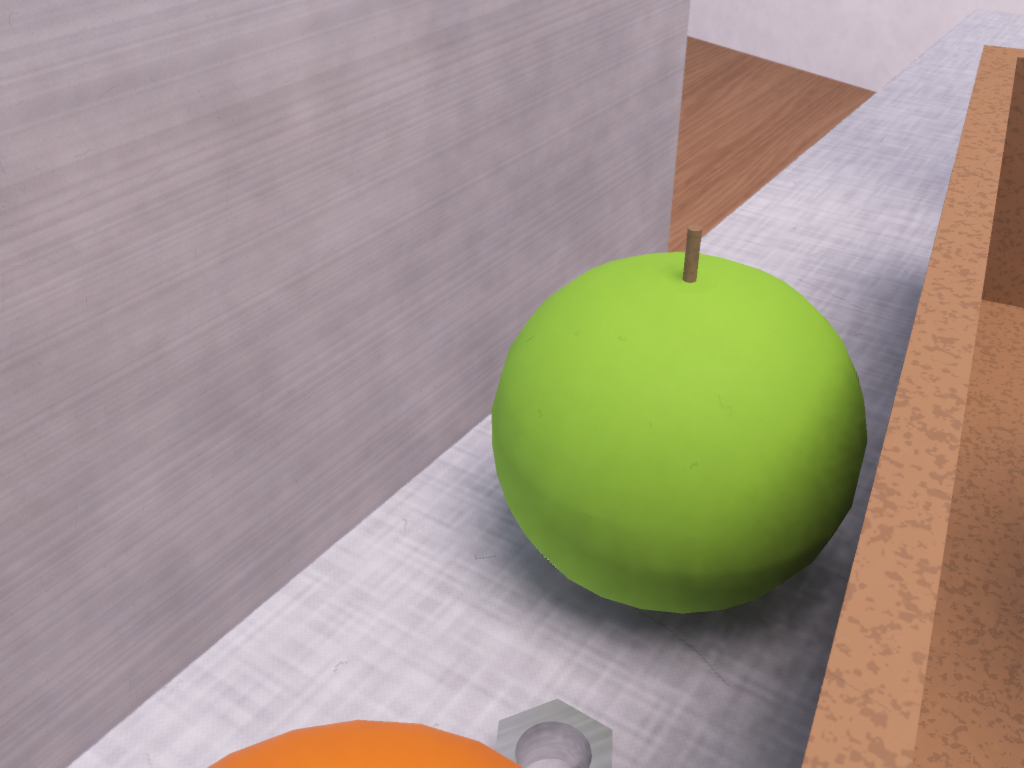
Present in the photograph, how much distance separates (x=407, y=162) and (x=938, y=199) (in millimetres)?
257

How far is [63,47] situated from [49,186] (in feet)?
0.155

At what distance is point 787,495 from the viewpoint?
169 mm

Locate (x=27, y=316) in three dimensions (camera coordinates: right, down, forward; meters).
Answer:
(-0.174, -0.024, 0.361)

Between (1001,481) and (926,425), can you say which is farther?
(1001,481)

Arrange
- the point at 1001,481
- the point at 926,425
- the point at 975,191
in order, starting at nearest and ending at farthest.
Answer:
the point at 926,425
the point at 975,191
the point at 1001,481

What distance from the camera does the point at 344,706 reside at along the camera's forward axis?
0.185 m

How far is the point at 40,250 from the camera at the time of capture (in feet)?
1.170

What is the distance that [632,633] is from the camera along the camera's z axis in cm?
20.0

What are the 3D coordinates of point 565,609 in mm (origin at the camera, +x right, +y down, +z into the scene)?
(11, 46, 205)

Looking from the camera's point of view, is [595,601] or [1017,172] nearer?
[595,601]

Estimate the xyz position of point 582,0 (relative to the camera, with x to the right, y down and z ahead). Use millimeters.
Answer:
(42, -230, 603)

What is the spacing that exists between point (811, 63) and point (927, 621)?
3064 millimetres

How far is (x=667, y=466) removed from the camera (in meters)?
0.165

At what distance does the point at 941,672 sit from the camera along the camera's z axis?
0.188m

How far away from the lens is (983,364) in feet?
0.904

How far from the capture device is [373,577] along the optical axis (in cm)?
21.3

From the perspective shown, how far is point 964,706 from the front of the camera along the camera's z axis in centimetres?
18.1

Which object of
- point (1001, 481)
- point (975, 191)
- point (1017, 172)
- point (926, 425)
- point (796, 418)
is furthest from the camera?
point (1017, 172)

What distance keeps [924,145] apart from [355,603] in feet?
1.084

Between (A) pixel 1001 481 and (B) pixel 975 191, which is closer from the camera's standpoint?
(B) pixel 975 191

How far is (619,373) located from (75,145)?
0.875ft
